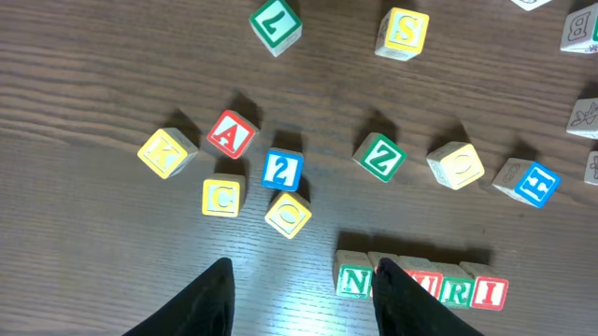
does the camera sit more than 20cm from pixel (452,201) yes
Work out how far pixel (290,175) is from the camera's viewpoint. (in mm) about 247mm
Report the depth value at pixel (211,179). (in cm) about 24.6cm
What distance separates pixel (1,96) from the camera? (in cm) about 26.2cm
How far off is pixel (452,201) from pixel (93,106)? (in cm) about 33.7cm
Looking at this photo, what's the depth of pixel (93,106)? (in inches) about 10.4in
